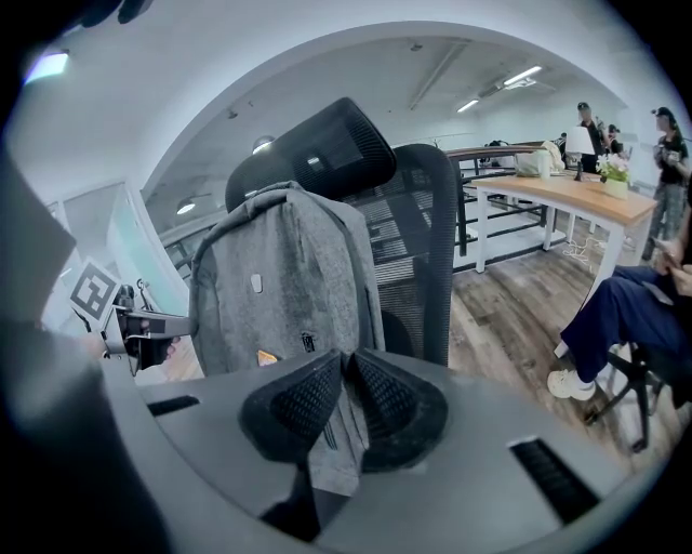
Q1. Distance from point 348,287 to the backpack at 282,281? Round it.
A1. 8 cm

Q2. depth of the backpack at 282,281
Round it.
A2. 16 cm

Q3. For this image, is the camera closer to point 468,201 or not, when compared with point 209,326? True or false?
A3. false

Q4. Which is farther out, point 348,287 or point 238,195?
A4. point 238,195

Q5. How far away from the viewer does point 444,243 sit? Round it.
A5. 23 cm

